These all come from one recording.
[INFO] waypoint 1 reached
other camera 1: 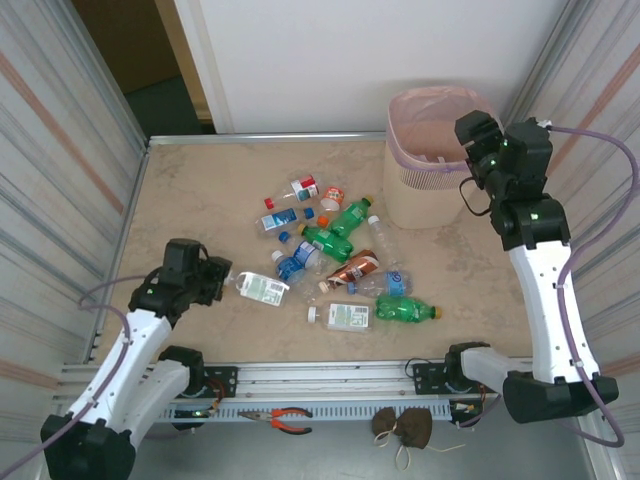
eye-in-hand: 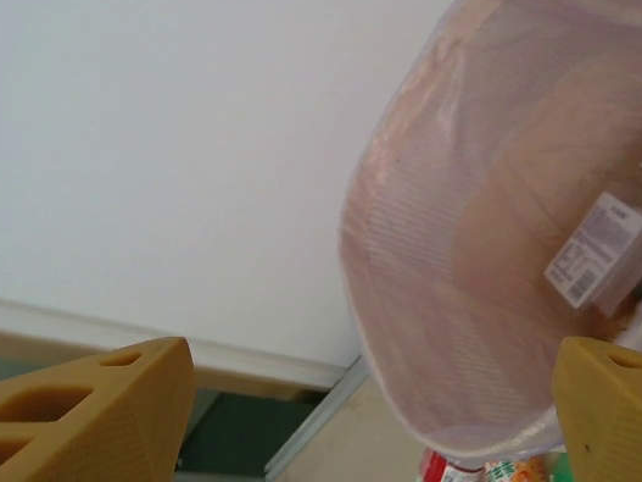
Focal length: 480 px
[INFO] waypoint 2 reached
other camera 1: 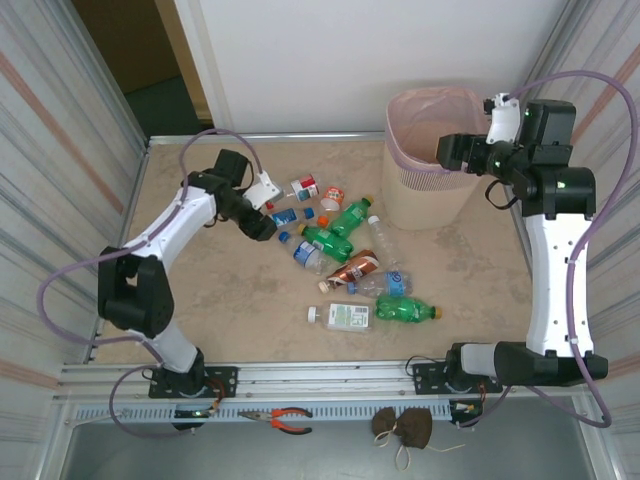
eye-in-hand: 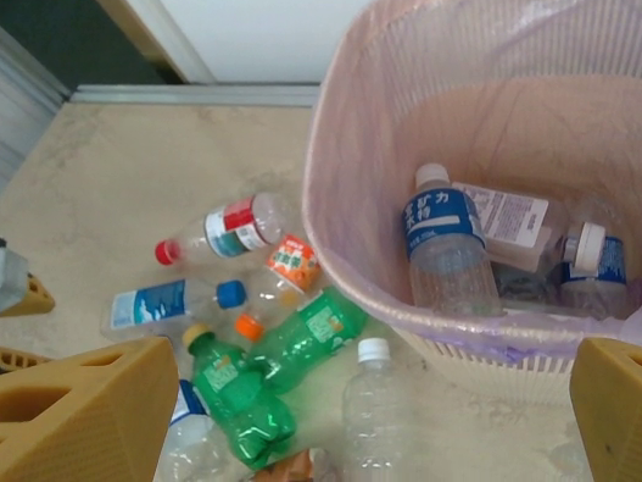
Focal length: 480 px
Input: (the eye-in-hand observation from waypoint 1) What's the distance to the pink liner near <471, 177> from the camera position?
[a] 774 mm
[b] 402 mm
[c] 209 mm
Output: b
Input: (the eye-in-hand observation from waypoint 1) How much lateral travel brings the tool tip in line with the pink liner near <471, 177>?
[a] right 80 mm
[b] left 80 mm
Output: a
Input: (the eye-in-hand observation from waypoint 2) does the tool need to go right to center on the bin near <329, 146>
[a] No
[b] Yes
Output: a
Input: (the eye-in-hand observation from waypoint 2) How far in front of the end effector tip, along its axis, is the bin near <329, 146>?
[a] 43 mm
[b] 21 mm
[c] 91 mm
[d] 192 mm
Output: d
